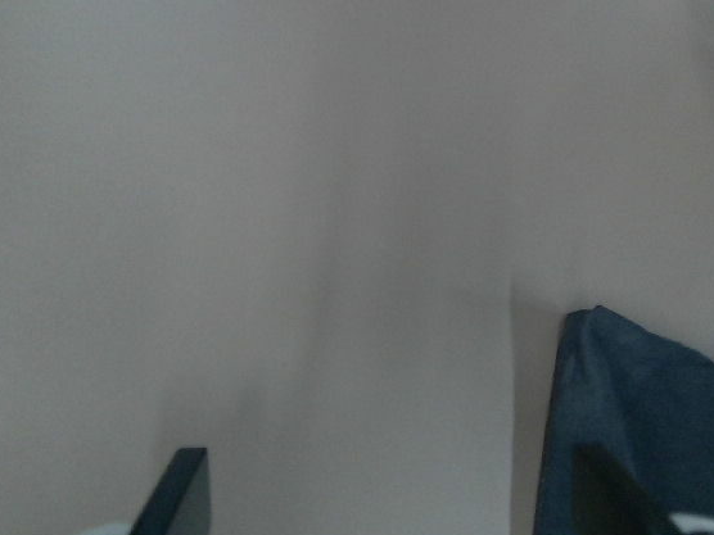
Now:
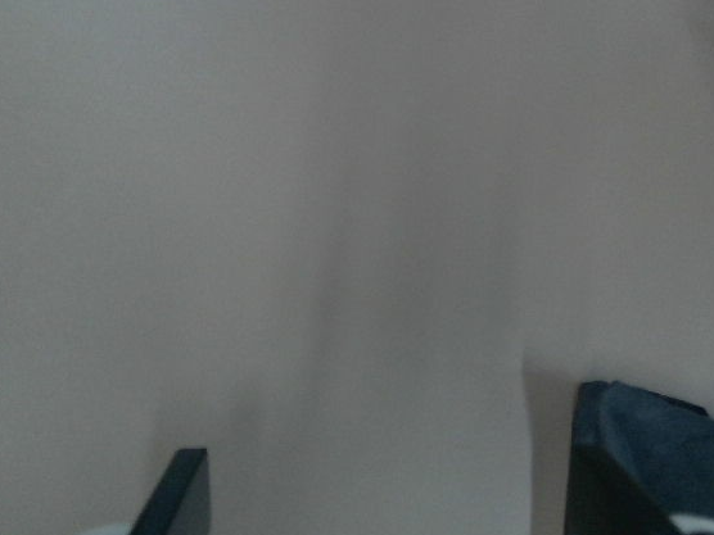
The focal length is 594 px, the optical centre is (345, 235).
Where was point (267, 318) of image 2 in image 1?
[293, 345]
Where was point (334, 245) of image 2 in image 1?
[355, 274]
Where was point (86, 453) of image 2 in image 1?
[127, 476]
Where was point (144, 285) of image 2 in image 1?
[179, 315]
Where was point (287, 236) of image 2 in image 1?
[311, 266]
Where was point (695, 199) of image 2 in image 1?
[696, 222]
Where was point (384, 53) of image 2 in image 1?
[402, 86]
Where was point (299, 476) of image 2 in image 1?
[324, 494]
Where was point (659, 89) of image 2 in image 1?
[663, 115]
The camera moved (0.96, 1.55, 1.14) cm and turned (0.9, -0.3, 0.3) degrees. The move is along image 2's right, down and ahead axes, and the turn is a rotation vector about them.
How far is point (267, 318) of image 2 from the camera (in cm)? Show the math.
Same point in image 1: (293, 345)
Lens distortion: small
Without the rotation = (293, 345) rotated by (-0.9, 0.3, -0.3) degrees = (297, 355)
Shift in y = 355 − 318 = 37 px
Pixels from centre = 355 − 235 = 120 px
Depth = (focal length × move down − pixels from centre × move ahead) ÷ shift = (594 × 1.55 − 120 × 1.14) ÷ 37 = (920.7 − 136.8) ÷ 37 = 783.9 ÷ 37 = 21.2 cm
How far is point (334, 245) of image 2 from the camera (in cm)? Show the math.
Same point in image 1: (355, 274)
Lens distortion: small
Without the rotation = (355, 274) rotated by (-0.9, 0.3, -0.3) degrees = (358, 283)
Shift in y = 283 − 245 = 38 px
Pixels from centre = 283 − 235 = 48 px
Depth = (focal length × move down − pixels from centre × move ahead) ÷ shift = (594 × 1.55 − 48 × 1.14) ÷ 38 = (920.7 − 54.72) ÷ 38 = 865.98 ÷ 38 = 22.8 cm
